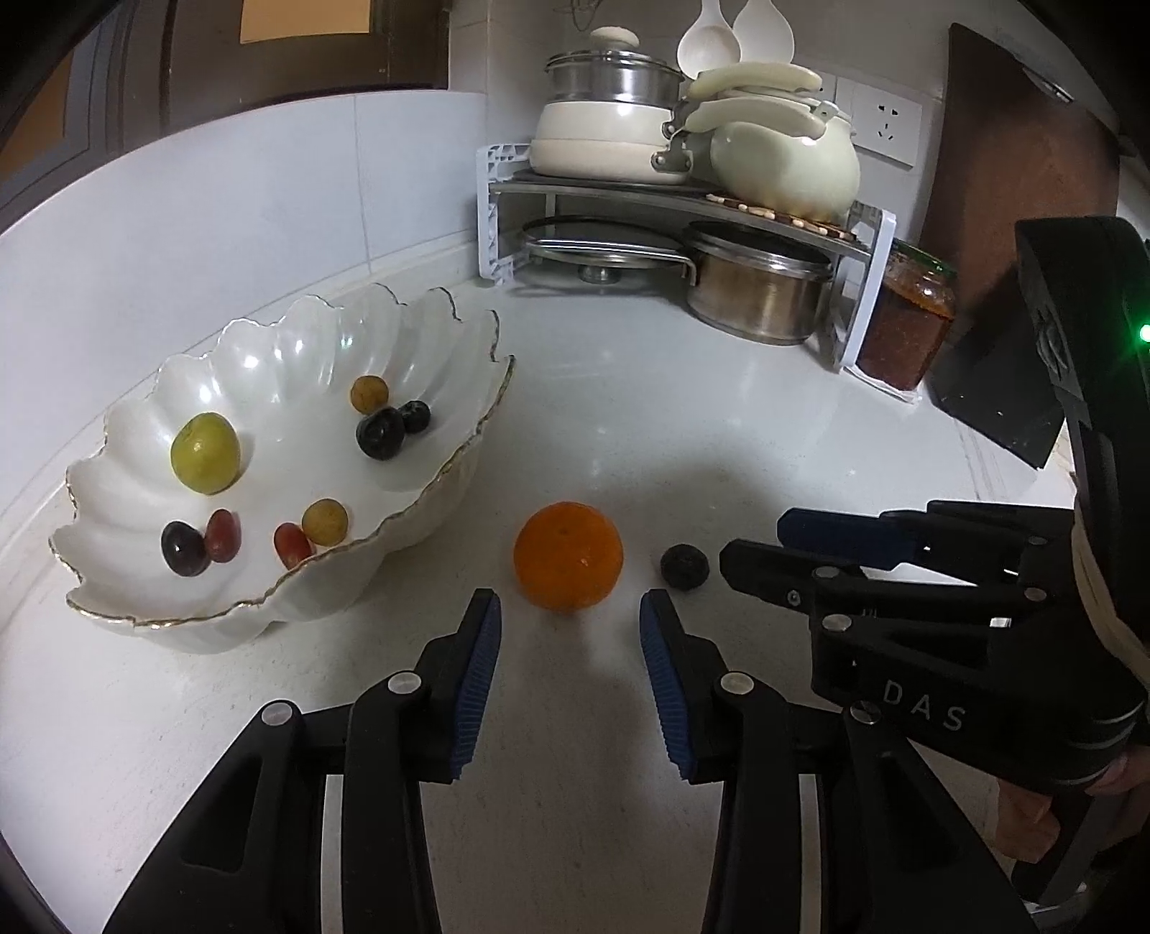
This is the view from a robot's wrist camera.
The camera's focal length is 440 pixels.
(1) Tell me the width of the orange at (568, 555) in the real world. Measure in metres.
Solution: 0.046 m.
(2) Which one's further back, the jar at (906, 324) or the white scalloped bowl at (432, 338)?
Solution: The jar.
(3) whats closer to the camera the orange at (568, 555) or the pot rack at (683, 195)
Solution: The orange.
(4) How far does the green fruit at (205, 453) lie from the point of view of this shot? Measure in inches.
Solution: 7.5 in.
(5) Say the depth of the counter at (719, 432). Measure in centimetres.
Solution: 28.3 cm.
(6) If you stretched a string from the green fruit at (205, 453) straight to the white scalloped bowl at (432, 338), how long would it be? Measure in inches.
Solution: 6.3 in.
